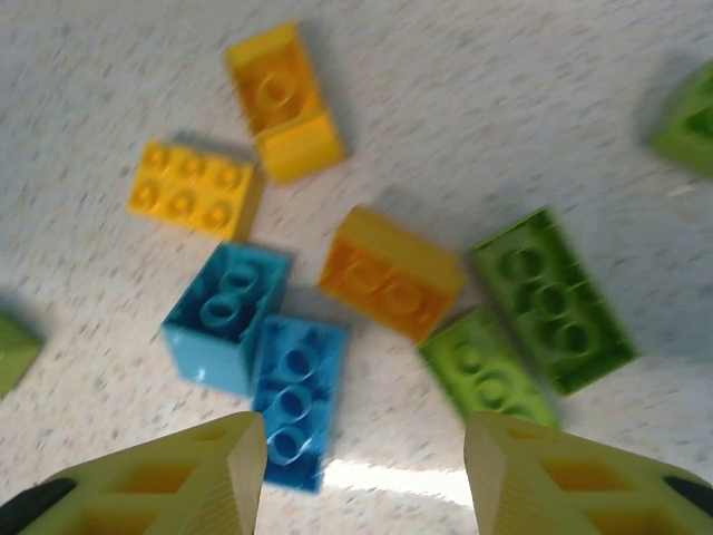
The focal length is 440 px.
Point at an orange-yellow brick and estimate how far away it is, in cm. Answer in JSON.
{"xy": [284, 106], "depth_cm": 17.1}
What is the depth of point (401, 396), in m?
0.184
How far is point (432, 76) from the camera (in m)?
0.186
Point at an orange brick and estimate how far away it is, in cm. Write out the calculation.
Position in the image: (390, 273)
Endpoints: (332, 241), (451, 307)
Apparent span = sqrt((451 - 332)^2 + (307 - 241)^2) = 136 px
Real span ≈ 4.8 cm
Depth = focal length * real span / apparent span = 440 * 4.8 / 136 = 15.5 cm
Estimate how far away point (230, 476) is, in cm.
7.1
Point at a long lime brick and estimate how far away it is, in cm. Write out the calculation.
Position in the image: (552, 302)
Endpoints: (505, 230), (598, 378)
Apparent span = sqrt((598 - 505)^2 + (378 - 230)^2) = 175 px
Real span ≈ 6.2 cm
Depth = focal length * real span / apparent span = 440 * 6.2 / 175 = 15.6 cm
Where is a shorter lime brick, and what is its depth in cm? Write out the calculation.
Position in the image: (485, 369)
Endpoints: (456, 407), (522, 363)
Apparent span = sqrt((522 - 456)^2 + (407 - 363)^2) = 79 px
Real span ≈ 3.1 cm
Depth = focal length * real span / apparent span = 440 * 3.1 / 79 = 17.3 cm
